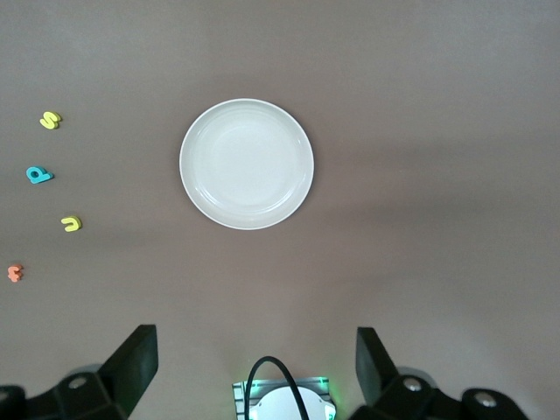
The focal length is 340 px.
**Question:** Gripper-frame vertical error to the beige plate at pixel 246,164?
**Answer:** up: 0.089 m

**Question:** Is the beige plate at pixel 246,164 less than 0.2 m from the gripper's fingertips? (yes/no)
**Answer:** no

